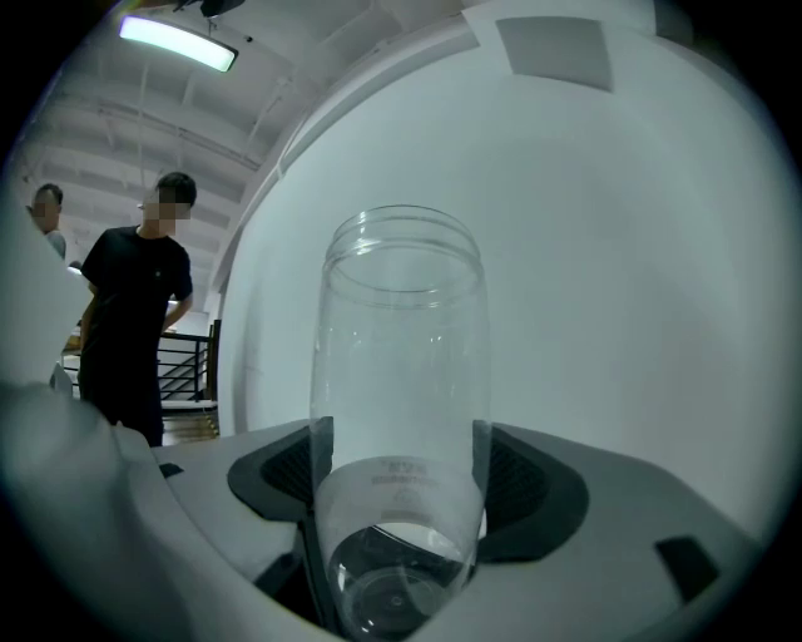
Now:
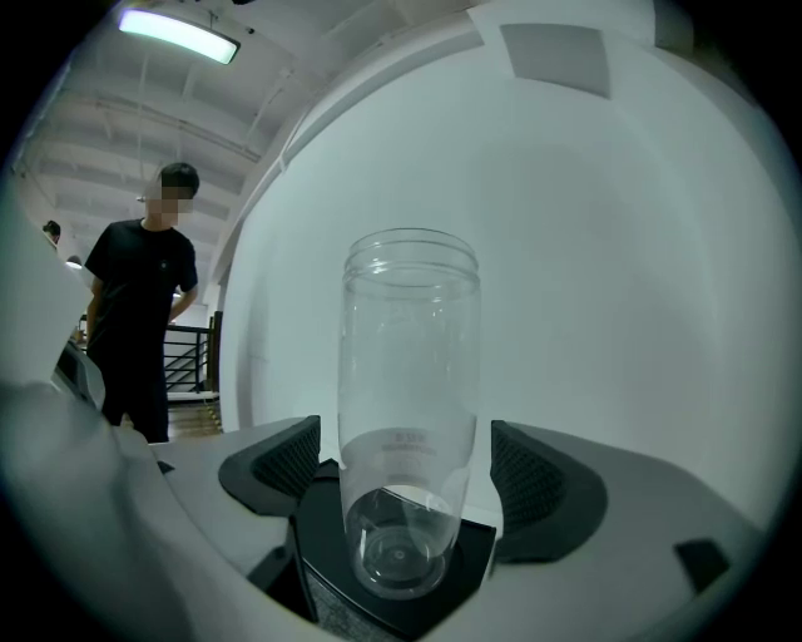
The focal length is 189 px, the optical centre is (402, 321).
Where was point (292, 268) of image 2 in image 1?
[286, 277]
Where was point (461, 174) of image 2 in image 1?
[461, 172]
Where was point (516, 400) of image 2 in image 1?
[528, 425]
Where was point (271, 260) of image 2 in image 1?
[266, 268]
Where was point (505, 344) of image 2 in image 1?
[515, 361]
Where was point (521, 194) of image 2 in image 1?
[528, 191]
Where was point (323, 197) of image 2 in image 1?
[318, 202]
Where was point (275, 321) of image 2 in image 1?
[268, 331]
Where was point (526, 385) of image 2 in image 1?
[540, 408]
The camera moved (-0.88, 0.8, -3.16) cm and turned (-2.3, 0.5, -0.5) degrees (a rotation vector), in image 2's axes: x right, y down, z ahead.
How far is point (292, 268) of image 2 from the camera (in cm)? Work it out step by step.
Match in image 1: (286, 277)
Lens distortion: too large to triangulate
Depth ≈ 53.6 cm
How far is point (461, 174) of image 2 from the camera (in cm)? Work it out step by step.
Match in image 1: (461, 172)
Lens distortion: too large to triangulate
Depth ≈ 26.9 cm
